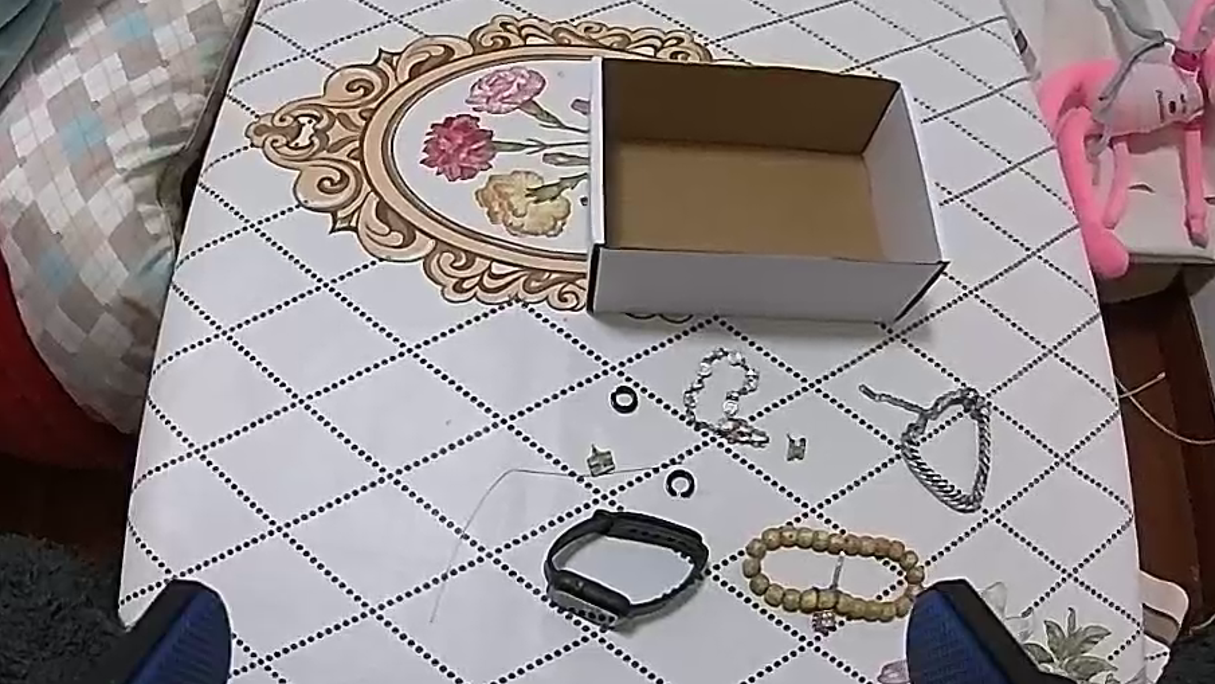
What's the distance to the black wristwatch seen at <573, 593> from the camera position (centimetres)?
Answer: 37.7
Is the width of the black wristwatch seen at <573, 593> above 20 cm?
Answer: No
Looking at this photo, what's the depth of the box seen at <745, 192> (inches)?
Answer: 18.5
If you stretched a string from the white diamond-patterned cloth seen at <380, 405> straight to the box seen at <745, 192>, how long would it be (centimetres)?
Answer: 23.9
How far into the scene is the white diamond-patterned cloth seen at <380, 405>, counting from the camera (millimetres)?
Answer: 415
